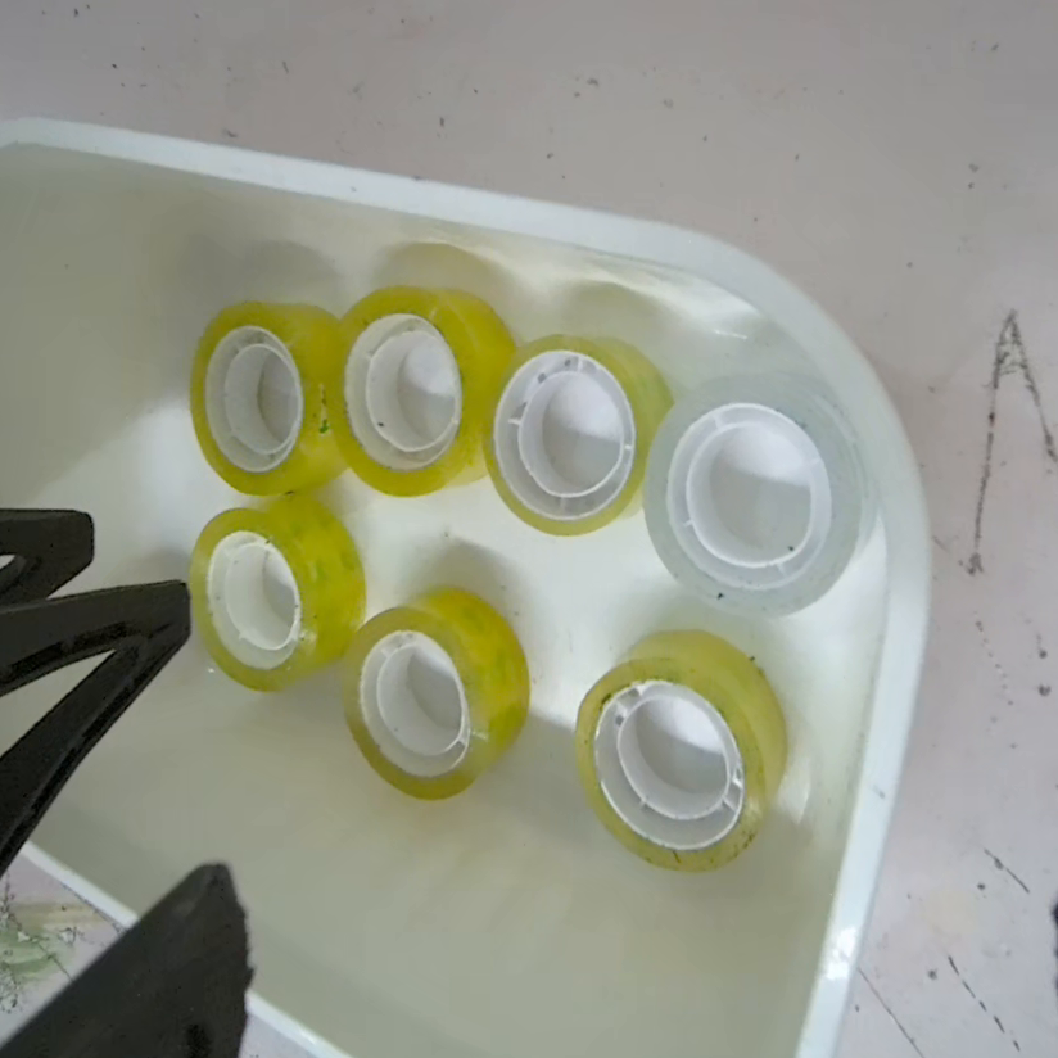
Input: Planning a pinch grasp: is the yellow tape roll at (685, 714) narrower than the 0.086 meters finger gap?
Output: yes
